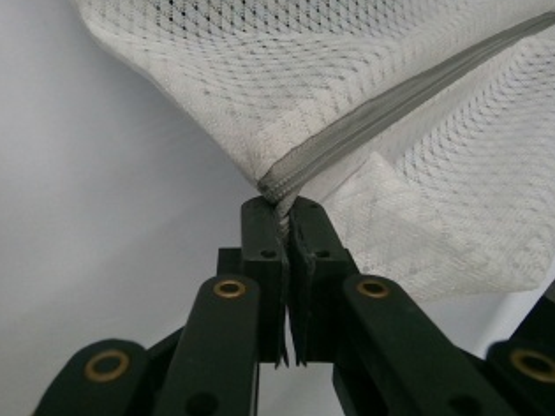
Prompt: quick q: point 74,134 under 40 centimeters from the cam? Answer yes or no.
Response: yes

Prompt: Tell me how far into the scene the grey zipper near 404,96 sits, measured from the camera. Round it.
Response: The camera is 17 centimeters from the grey zipper near 404,96.

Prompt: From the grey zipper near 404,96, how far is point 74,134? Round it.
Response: Approximately 15 centimeters.

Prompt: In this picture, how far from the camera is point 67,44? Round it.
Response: It's about 21 centimeters away.

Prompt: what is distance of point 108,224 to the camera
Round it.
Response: 15 centimeters, roughly.

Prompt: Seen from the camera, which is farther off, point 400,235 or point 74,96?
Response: The farther one is point 74,96.

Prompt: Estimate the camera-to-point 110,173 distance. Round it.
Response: Close to 17 centimeters.

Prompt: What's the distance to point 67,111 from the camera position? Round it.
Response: Approximately 18 centimeters.

